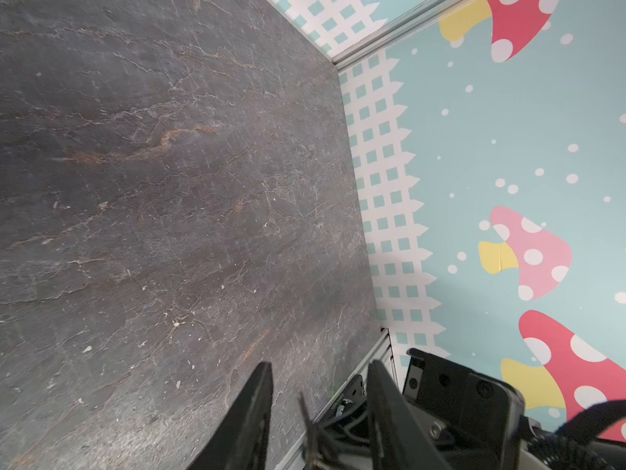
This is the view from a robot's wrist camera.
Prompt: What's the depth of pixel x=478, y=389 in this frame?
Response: Around 13.6cm

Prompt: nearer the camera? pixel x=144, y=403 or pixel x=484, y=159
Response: Pixel x=144, y=403

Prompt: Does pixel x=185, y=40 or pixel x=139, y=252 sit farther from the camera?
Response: Pixel x=185, y=40

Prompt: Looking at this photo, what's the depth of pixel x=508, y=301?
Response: Around 58.7cm

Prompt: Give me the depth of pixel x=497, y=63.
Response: Around 56.0cm

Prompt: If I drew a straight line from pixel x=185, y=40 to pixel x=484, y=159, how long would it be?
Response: Around 61.9cm

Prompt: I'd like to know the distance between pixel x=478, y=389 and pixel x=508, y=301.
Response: Around 57.9cm

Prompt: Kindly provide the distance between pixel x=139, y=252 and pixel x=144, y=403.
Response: Around 12.9cm

